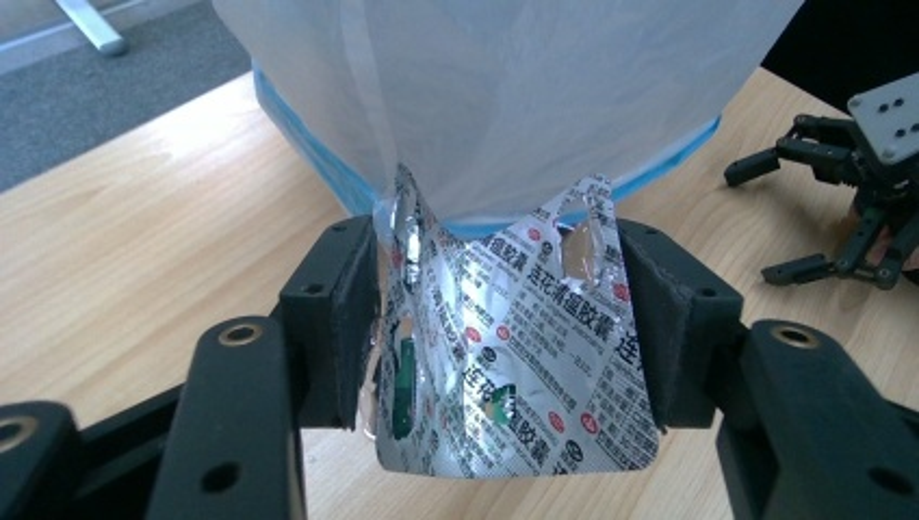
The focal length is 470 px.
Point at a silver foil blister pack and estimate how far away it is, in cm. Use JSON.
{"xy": [512, 384], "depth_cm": 9.2}
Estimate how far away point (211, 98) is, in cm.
39.9
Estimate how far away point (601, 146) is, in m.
0.19
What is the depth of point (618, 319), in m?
0.09
